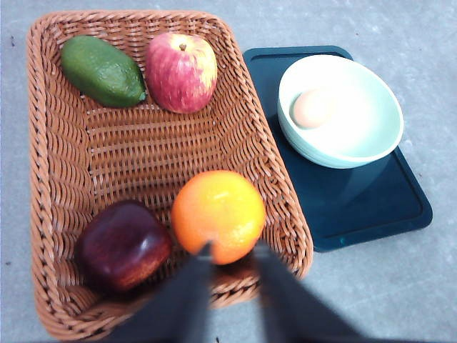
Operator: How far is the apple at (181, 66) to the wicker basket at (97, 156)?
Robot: 0.117 m
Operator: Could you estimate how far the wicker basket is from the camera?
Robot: 0.309 m
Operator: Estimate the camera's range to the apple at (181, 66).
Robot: 0.294 m
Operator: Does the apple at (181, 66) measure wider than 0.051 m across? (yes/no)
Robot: Yes
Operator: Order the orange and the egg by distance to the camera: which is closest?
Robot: The orange
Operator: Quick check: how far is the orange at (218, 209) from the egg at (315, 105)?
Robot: 0.200 m
